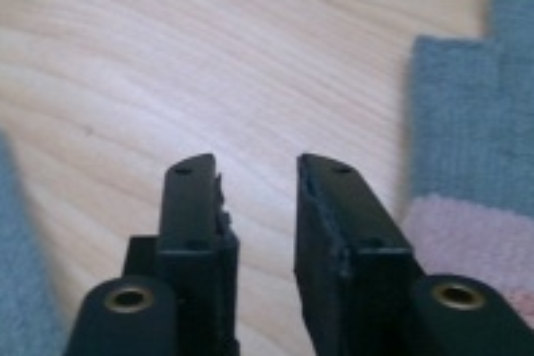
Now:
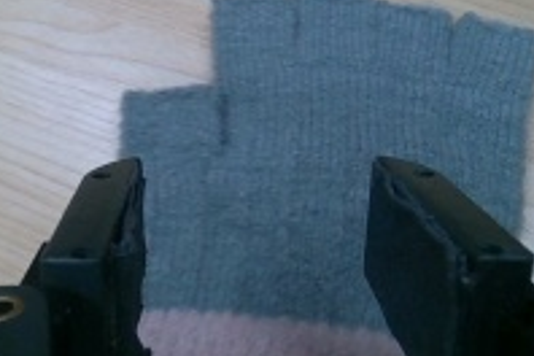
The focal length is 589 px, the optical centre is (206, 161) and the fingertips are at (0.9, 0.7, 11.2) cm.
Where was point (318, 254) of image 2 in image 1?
out of view
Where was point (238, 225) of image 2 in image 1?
[511, 152]
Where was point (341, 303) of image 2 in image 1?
out of view
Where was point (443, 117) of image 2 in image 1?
out of view
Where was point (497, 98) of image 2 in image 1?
out of view
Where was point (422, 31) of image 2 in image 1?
out of view
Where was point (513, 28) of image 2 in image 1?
out of view
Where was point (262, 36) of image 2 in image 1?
out of view
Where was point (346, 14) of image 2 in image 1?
out of view
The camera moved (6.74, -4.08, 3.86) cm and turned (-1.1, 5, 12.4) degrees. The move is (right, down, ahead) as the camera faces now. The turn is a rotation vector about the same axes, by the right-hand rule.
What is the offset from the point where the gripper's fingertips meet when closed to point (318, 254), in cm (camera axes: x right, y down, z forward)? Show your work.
Match in image 1: out of view, so can't triangulate
Depth: about 13.2 cm
Right of the camera = (x - centre x) * depth / focal length = (318 - 206) * 13.2 / 589 = 2.5 cm
Down from the camera = (y - centre y) * depth / focal length = (254 - 161) * 13.2 / 589 = 2.1 cm
From the fingertips = (right, down, depth) - fingertips = (2.5, 2.1, 13.2) - (0.9, 0.7, 11.2) = (1.6, 1.4, 2.0) cm
Between the fingers? no
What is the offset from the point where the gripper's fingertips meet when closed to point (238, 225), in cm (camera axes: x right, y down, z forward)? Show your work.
Match in image 1: (511, 152)
Lens distortion: small
Corrected for the turn = (511, 152) rotated by (1.1, -5, -12.4) degrees = (439, 84)
Shift in x = 439 - 238 = 201 px
Pixels from centre = 439 - 206 = 233 px
Depth = (focal length * move right - pixels from centre * move ahead) / shift = (589 * 6.74 - 233 * 3.86) / 201 = (3969.86 - 899.38) / 201 = 3070.48 / 201 = 15.3 cm
Right of the camera = (x - centre x) * depth / focal length = (238 - 206) * 15.3 / 589 = 0.8 cm
Down from the camera = (y - centre y) * depth / focal length = (225 - 161) * 15.3 / 589 = 1.7 cm
From the fingertips = (right, down, depth) - fingertips = (0.8, 1.7, 15.3) - (0.9, 0.7, 11.2) = (-0.1, 1.0, 4.1) cm
Between the fingers? no
